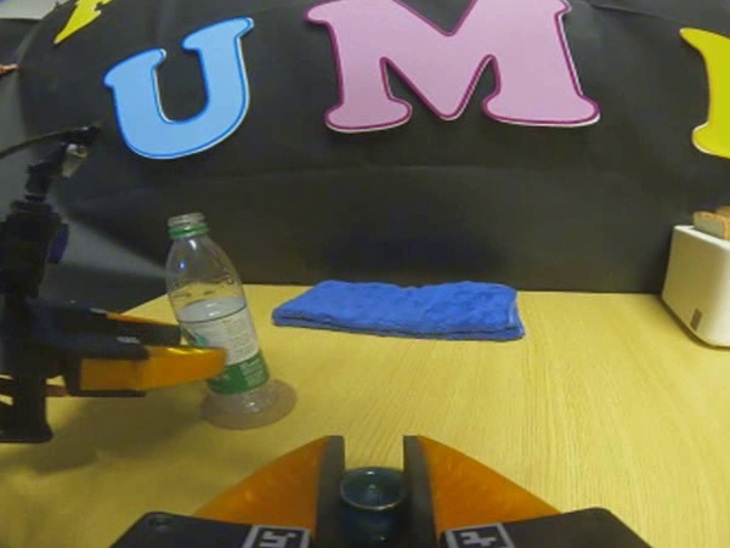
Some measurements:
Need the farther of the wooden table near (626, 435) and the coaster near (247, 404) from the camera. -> coaster
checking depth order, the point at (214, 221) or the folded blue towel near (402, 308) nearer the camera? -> folded blue towel near (402, 308)
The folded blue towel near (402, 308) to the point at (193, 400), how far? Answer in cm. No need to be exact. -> 31
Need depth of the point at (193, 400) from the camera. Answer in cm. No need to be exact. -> 37
